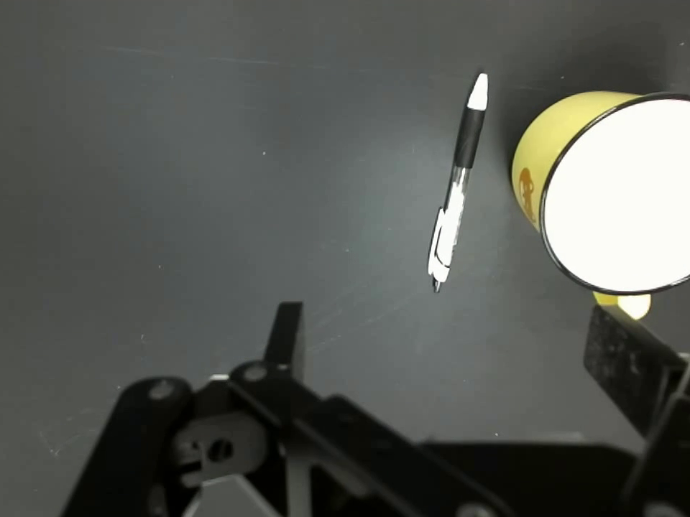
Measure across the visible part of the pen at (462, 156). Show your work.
Physical size ≈ 13.9 cm
Edge pixels: (433, 288), (481, 73)
Size in pixels = sqrt((481 - 433)^2 + (288 - 73)^2) = 220 px
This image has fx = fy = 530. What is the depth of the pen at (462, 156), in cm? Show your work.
Depth = focal length * physical size / size in pixels = 530 * 13.9 / 220 = 33.5 cm
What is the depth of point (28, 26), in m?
0.308
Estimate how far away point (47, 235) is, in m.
0.360
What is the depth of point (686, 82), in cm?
30.2
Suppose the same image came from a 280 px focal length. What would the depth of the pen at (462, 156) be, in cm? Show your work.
Depth = focal length * physical size / size in pixels = 280 * 13.9 / 220 = 17.7 cm
